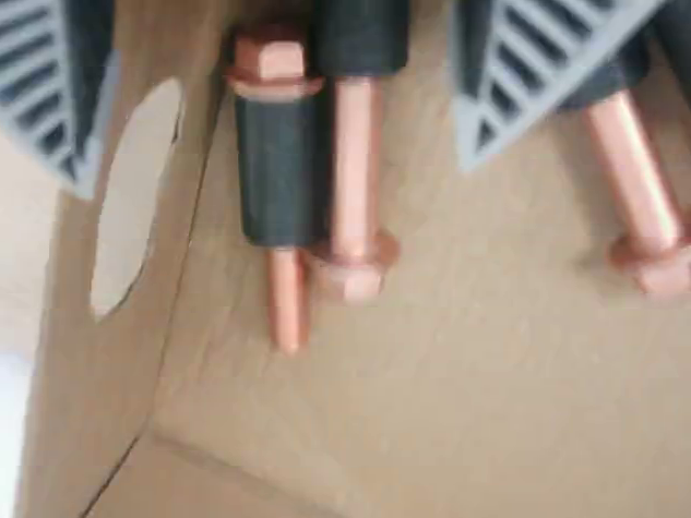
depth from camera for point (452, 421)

Around 15.5cm.

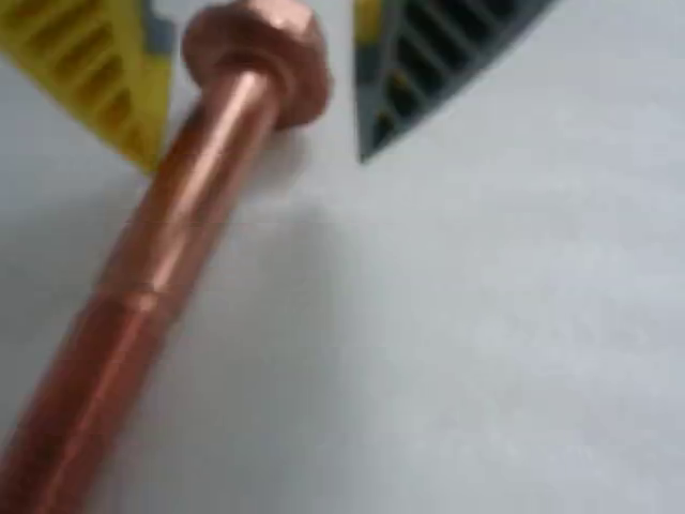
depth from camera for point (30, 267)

Around 14.2cm.

